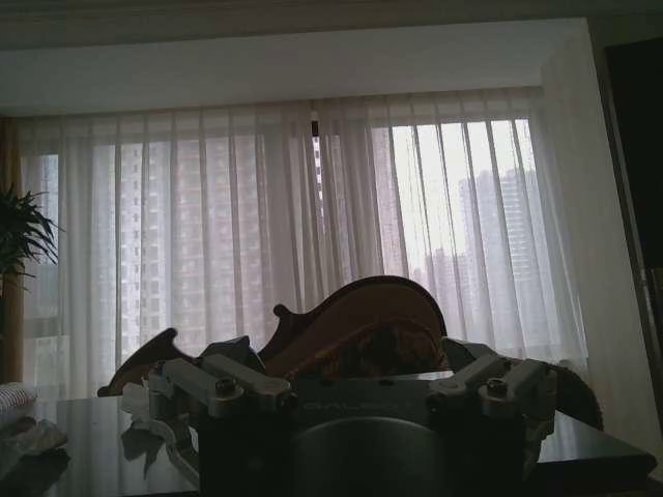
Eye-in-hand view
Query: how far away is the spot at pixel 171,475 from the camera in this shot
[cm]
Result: 37.7 cm
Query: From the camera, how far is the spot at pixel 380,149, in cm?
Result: 279.6 cm
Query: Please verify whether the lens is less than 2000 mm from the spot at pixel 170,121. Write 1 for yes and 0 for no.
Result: 0
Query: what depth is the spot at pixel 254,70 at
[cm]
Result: 223.8 cm
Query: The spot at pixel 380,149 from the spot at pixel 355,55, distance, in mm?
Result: 763 mm
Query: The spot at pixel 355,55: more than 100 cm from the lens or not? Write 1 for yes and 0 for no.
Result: 1
